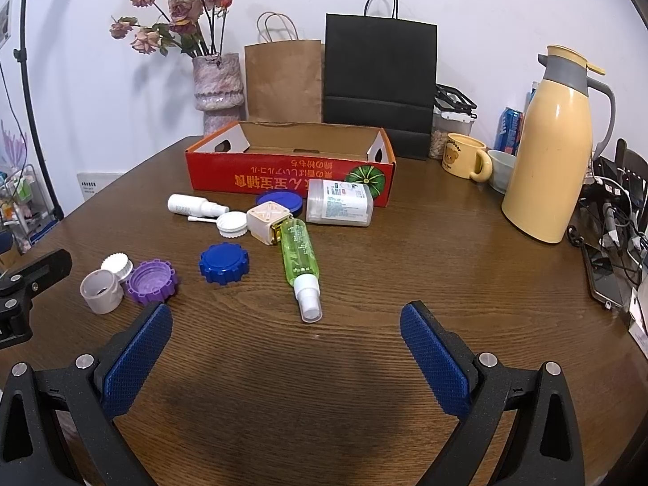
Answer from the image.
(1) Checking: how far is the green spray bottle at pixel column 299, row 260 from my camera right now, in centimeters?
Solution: 25.8
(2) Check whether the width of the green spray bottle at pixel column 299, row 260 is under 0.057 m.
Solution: yes
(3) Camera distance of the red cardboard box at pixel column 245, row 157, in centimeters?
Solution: 39.4
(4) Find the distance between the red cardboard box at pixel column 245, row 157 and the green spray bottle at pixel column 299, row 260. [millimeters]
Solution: 203
